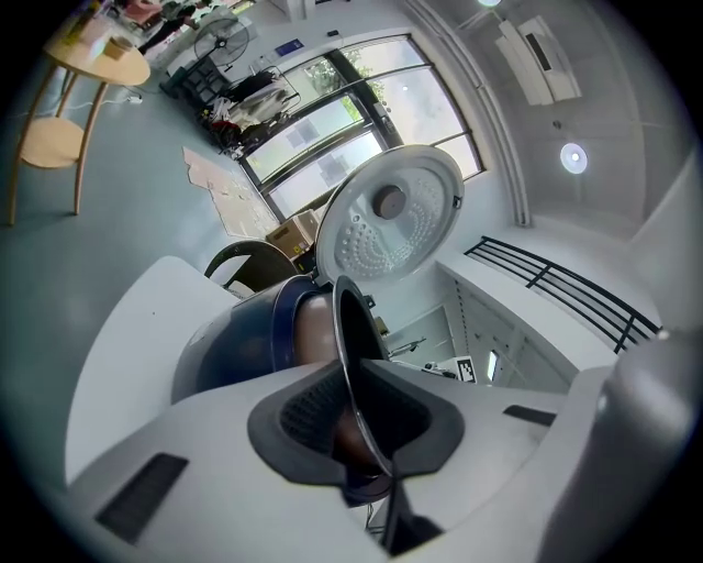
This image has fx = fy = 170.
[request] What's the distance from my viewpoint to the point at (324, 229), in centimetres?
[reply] 19.2
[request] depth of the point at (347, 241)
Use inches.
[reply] 8.9
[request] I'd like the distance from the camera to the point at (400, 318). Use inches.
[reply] 163.9
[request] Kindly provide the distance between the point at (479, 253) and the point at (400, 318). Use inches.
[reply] 97.1
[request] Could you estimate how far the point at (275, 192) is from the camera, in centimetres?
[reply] 295.5
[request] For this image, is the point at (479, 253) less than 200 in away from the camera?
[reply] yes
